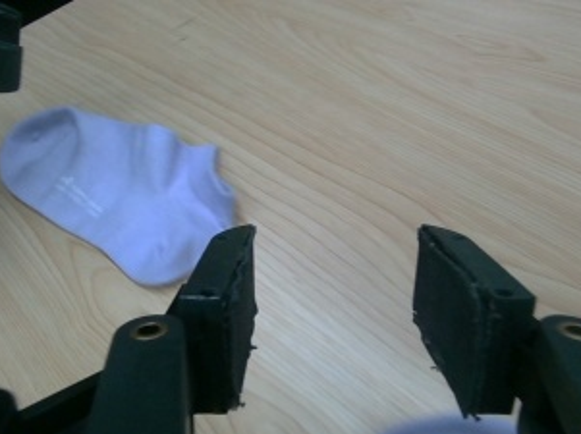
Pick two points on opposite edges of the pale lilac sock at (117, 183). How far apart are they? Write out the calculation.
Real size ~ 7.7 cm
Opposite edges: (80, 237), (158, 126)
Size in pixels = sqrt((158 - 80)**2 + (237 - 126)**2) = 136 px
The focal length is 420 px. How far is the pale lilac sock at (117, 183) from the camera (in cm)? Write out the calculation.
Distance from the camera = focal length * real size / size in pixels = 420 * 7.7 / 136 = 23.8 cm
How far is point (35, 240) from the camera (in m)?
0.239
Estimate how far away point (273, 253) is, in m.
0.211
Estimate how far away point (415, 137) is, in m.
0.244
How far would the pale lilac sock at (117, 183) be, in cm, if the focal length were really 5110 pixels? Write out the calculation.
Distance from the camera = focal length * real size / size in pixels = 5110 * 7.7 / 136 = 289.3 cm
